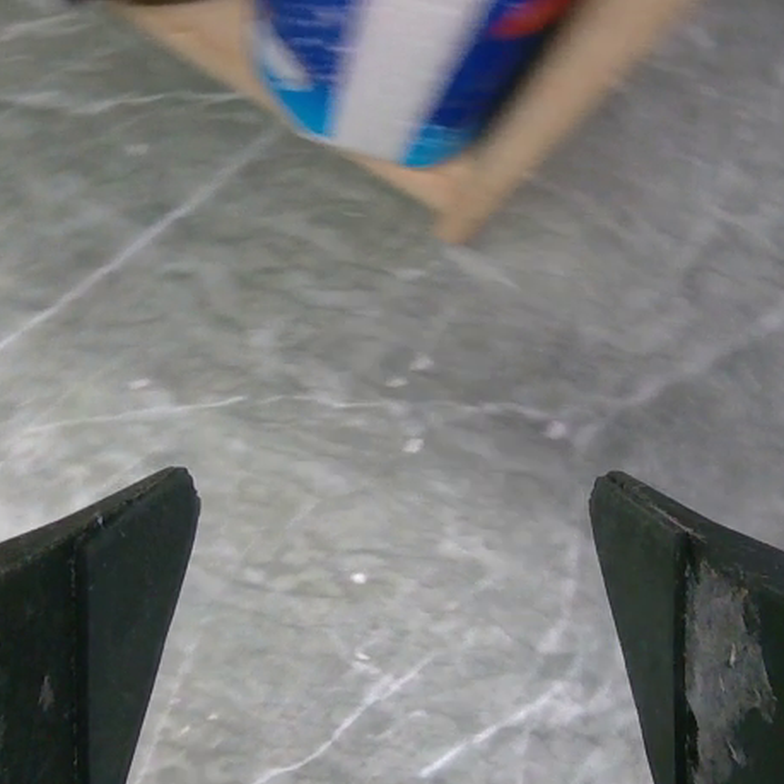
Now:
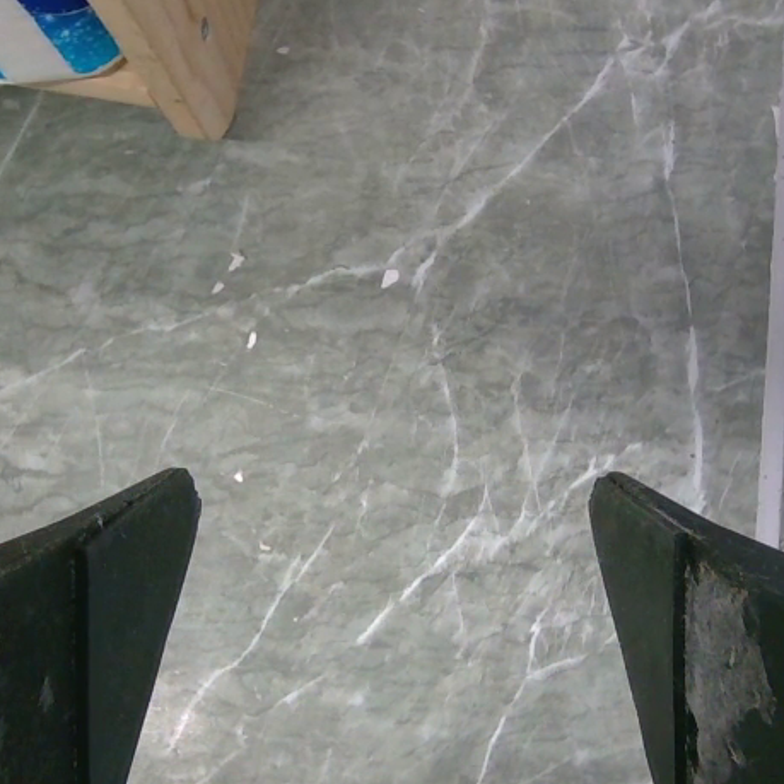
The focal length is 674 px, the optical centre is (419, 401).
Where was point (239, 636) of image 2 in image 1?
[309, 739]
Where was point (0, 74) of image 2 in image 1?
[325, 132]
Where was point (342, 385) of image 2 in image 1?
[484, 518]
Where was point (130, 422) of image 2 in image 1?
[268, 488]
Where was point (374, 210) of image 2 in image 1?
[562, 360]
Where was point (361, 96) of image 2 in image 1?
[582, 247]
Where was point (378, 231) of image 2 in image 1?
[558, 381]
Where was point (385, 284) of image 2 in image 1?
[549, 434]
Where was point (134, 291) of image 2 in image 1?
[314, 355]
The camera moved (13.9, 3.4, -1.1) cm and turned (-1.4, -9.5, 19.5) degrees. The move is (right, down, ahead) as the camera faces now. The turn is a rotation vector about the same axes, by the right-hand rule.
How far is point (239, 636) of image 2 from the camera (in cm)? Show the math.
In image 1: (309, 739)
Lens distortion: small
With the camera's turn undone = (309, 739) rotated by (1.4, 9.5, -19.5) degrees = (535, 717)
Shift in x = 535 - 239 = 296 px
Pixels from centre = 535 - 419 = 116 px
Depth = (focal length * move right - pixels from centre * move ahead) / shift = (674 * 13.9 - 116 * (-1.1)) / 296 = (9368.6 - (-127.6)) / 296 = 9496.2 / 296 = 32.1 cm
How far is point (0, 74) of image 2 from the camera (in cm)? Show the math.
In image 1: (325, 132)
Lens distortion: small
With the camera's turn undone = (325, 132) rotated by (1.4, 9.5, -19.5) degrees = (349, 146)
Shift in x = 349 - 0 = 349 px
Pixels from centre = 349 - 419 = -70 px
Depth = (focal length * move right - pixels from centre * move ahead) / shift = (674 * 13.9 - (-70) * (-1.1)) / 349 = (9368.6 - 77) / 349 = 9291.6 / 349 = 26.6 cm
